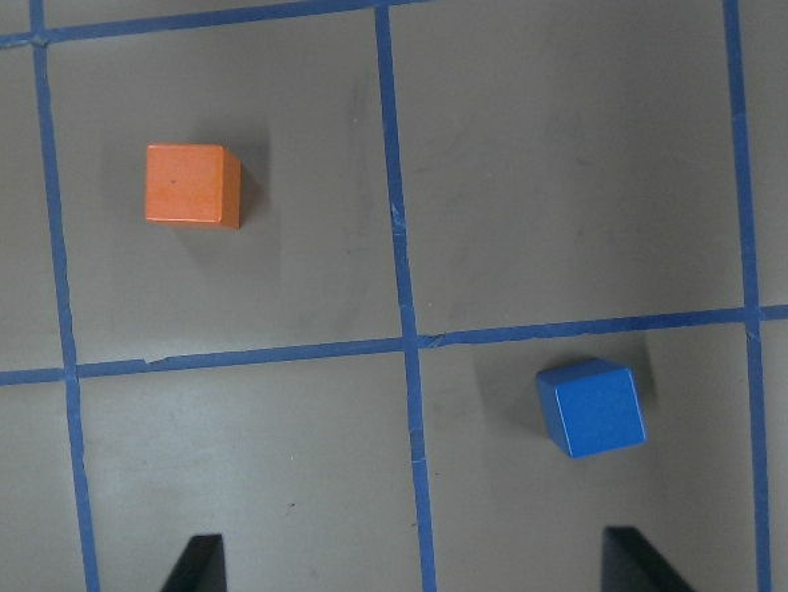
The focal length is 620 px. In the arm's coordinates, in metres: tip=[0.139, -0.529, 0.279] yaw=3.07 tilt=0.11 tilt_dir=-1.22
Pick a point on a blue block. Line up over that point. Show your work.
Blue block: at (591, 406)
Going straight down, the gripper lands at: (400, 406)
Gap right in the image ≈ 0.119 m
Gap up in the image ≈ 0.006 m
Image right, in the arm's axes = (cos(yaw), sin(yaw)) = (cos(3.07), sin(3.07)) = (-0.997, 0.072)
Image up, in the arm's axes = (-sin(yaw), cos(yaw)) = (-0.072, -0.997)
Move = gap right × image right + gap up × image up = 0.119 × (-0.997, 0.072) + 0.006 × (-0.072, -0.997) = (-0.119, 0.003) m
Target = tip + move = (0.139, -0.529) + (-0.119, 0.003) = (0.020, -0.526) m
Length of the move = √((-0.119)² + 0.003²) = 0.119 m
Already lined up (within 0.02 m)? 0.119 ≥ 0.02, so no
